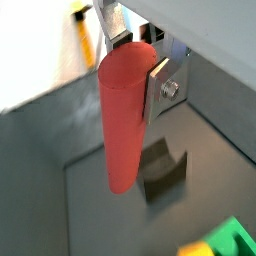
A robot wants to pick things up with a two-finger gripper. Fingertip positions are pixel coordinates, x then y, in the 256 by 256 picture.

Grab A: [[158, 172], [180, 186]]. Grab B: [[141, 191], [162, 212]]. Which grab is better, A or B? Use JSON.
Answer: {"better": "A", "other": "off_balance"}

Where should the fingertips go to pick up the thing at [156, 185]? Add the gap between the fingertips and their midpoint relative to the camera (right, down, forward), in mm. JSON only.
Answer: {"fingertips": [[166, 168], [167, 195]], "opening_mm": 61, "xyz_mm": [106, 99, 398]}

